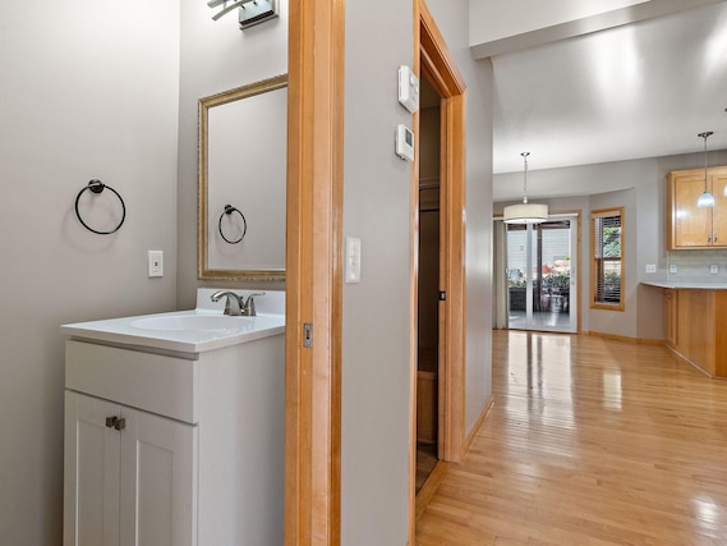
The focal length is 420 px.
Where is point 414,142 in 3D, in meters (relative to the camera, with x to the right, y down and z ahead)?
(0.18, -0.47, 1.51)

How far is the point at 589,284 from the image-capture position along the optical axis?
689cm

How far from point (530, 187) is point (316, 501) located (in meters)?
6.66

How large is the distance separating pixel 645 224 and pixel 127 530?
22.6ft

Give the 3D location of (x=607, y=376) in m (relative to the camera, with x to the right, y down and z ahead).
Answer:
(2.43, 1.03, 4.30)

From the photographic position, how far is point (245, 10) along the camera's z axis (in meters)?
1.84

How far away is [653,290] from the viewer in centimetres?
611

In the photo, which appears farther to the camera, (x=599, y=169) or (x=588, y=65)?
(x=599, y=169)

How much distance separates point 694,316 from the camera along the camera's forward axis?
4.87m

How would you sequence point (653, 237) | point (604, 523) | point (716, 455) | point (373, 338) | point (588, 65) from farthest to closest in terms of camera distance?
point (653, 237) > point (588, 65) > point (716, 455) > point (604, 523) > point (373, 338)

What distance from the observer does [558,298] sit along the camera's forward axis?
750 centimetres

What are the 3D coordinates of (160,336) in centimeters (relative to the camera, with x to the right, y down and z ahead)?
(-57, 18, 115)

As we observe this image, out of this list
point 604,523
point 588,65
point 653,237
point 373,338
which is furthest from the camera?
point 653,237

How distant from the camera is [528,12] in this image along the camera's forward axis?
244 cm

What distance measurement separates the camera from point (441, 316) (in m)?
2.40

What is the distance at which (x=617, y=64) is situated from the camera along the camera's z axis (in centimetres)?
334

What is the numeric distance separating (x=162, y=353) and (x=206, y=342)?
16 centimetres

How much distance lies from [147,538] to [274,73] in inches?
68.7

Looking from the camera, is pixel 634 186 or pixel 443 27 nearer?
pixel 443 27

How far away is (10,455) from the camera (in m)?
1.42

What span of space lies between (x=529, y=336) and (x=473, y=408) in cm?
454

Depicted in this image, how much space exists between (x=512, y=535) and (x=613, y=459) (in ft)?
3.48

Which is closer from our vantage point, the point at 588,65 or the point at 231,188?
the point at 231,188
